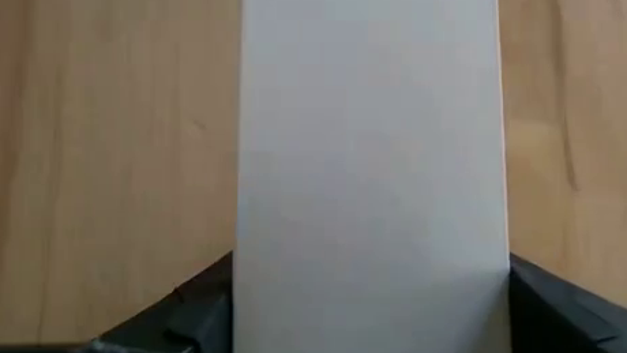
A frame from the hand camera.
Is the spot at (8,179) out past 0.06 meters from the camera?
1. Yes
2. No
1
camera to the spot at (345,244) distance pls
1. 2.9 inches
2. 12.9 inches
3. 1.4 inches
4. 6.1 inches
1
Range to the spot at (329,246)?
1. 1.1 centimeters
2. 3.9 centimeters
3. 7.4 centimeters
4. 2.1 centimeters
3
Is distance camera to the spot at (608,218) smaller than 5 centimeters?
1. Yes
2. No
2
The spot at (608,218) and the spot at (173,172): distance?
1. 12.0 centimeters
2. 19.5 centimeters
1
